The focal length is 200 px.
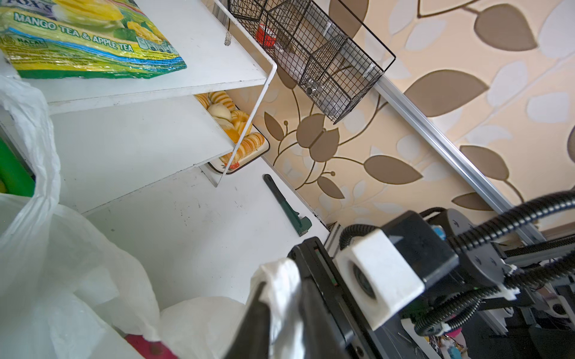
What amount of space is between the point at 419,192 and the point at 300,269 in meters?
0.55

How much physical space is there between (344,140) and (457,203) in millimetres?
336

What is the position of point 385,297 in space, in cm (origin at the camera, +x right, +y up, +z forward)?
(4.3, -4.8, 8.7)

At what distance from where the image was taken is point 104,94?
0.17 m

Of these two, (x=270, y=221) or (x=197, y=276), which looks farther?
(x=270, y=221)

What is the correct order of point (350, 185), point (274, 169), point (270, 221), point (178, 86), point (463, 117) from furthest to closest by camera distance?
point (274, 169) > point (350, 185) > point (270, 221) > point (463, 117) > point (178, 86)

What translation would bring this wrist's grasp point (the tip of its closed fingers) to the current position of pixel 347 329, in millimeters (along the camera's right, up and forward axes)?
(42, -45, 43)

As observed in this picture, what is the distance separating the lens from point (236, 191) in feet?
1.96

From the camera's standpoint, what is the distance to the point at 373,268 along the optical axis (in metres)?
0.09

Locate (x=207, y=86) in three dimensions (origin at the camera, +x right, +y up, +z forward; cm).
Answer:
(-10.1, 11.0, 25.4)

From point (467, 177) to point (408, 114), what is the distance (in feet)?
0.64

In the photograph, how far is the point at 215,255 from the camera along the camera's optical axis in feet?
1.55

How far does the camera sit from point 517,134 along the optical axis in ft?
1.37

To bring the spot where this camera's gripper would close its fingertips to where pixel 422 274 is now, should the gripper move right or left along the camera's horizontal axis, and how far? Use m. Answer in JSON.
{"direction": "right", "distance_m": 0.060}

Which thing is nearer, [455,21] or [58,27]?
[58,27]

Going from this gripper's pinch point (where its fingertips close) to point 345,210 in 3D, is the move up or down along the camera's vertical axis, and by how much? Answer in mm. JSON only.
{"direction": "down", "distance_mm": 54}

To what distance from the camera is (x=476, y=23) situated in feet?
1.25

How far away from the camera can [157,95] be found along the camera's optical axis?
0.689 feet

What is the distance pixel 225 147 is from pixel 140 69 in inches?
9.82

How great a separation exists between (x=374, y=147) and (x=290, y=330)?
0.58 m

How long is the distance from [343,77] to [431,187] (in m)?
0.37

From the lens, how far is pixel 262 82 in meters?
0.34

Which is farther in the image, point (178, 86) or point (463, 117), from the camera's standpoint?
point (463, 117)

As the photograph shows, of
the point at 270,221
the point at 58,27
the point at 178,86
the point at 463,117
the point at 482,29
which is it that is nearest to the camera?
the point at 58,27

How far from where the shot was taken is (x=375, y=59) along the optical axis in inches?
18.91

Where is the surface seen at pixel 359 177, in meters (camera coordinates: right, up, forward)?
(0.231, 0.007, 0.643)

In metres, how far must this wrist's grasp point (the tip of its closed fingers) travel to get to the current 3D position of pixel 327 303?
0.07
